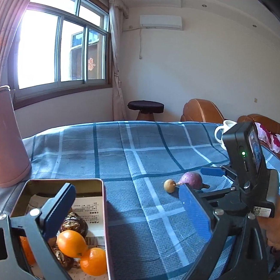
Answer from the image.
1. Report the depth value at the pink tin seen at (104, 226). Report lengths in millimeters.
124 mm
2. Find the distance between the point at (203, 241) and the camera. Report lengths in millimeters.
142 mm
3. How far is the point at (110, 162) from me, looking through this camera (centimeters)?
31.8 cm
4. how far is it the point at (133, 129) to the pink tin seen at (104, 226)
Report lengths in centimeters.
31.6 cm
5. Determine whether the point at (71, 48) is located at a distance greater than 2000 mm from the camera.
No
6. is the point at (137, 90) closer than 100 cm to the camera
No
